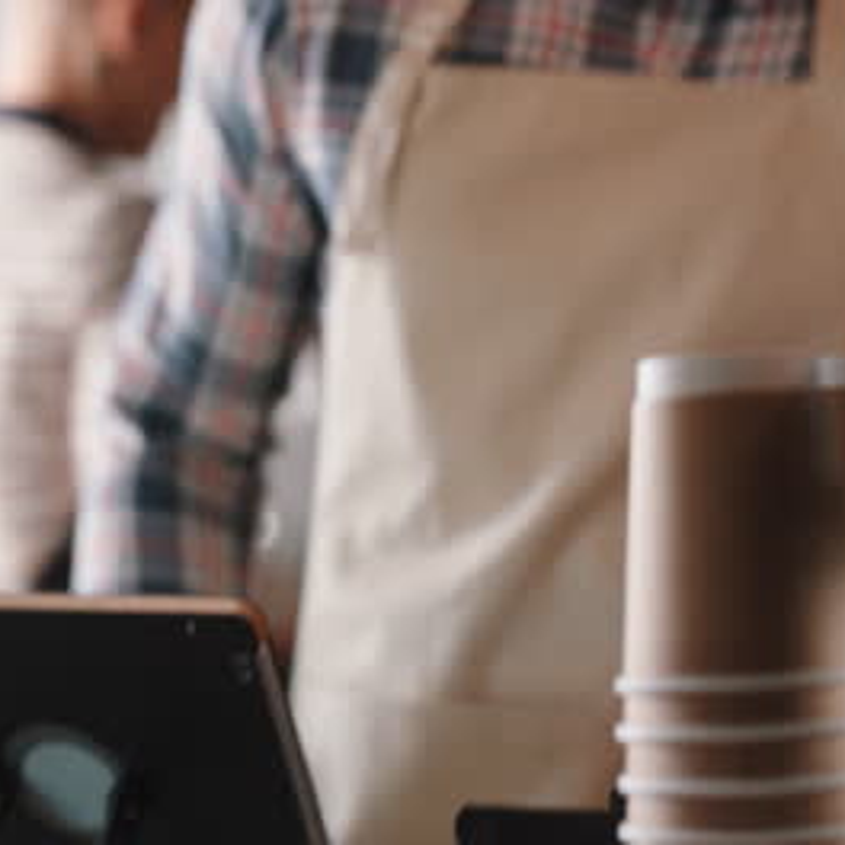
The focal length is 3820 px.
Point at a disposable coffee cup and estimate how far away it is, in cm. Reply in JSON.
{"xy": [740, 526], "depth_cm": 133.3}
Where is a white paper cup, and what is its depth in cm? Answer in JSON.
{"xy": [763, 702], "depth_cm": 131.9}
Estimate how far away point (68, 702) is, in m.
1.692
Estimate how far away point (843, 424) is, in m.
1.367
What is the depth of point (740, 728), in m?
1.318
